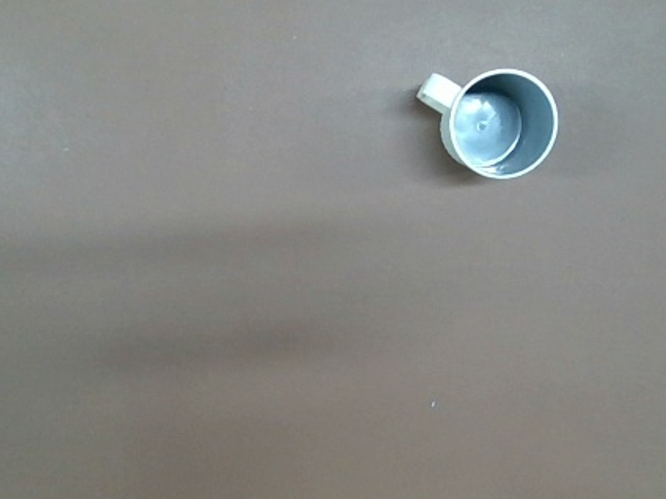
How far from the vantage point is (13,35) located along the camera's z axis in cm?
57.0

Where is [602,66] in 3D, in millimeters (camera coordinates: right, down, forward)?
(238, -161, 541)

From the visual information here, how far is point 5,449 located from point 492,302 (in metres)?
0.54

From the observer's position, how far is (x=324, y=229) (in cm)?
58.4

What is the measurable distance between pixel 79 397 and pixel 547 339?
0.48 m

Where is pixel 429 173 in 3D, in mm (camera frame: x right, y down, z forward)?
(90, -70, 568)

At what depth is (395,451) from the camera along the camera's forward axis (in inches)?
24.42

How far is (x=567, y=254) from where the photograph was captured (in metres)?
0.57

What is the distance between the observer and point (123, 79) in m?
0.57

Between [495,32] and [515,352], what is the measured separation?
0.980ft

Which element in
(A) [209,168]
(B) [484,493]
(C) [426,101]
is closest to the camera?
(C) [426,101]

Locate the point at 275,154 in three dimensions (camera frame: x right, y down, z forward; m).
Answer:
(-0.053, -0.087, 0.574)

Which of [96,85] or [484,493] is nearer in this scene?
[96,85]

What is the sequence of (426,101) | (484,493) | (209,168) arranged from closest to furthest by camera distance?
(426,101) → (209,168) → (484,493)

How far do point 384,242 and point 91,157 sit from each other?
289 millimetres

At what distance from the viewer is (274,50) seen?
557 mm

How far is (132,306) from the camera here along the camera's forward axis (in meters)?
0.61

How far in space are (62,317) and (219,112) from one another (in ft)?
0.87

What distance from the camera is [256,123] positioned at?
1.868 feet

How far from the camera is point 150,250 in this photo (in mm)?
599

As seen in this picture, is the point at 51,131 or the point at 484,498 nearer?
the point at 51,131

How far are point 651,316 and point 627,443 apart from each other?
137 millimetres

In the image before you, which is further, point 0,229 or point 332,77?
point 0,229
